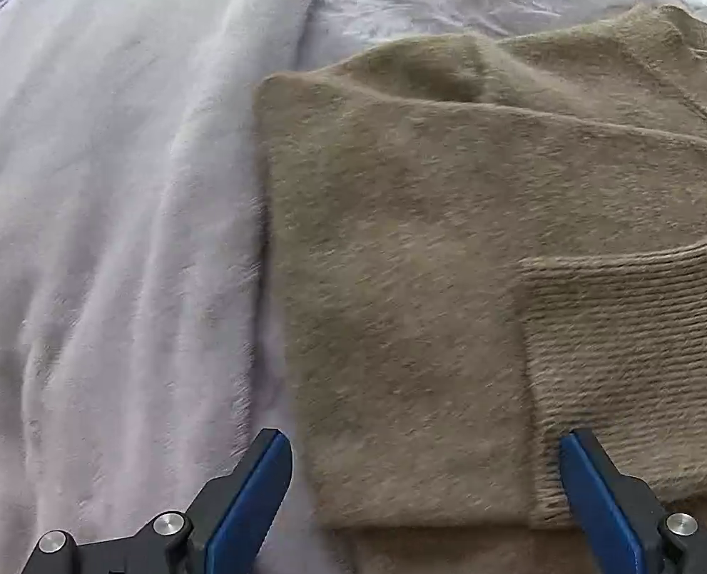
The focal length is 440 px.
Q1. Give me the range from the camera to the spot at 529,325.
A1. approx. 12.3 cm

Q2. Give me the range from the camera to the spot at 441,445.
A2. approx. 11.9 cm

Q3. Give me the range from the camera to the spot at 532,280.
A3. approx. 12.6 cm

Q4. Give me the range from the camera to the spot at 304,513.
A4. approx. 12.4 cm

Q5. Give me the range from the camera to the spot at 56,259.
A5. approx. 17.1 cm

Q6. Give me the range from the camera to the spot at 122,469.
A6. approx. 13.9 cm

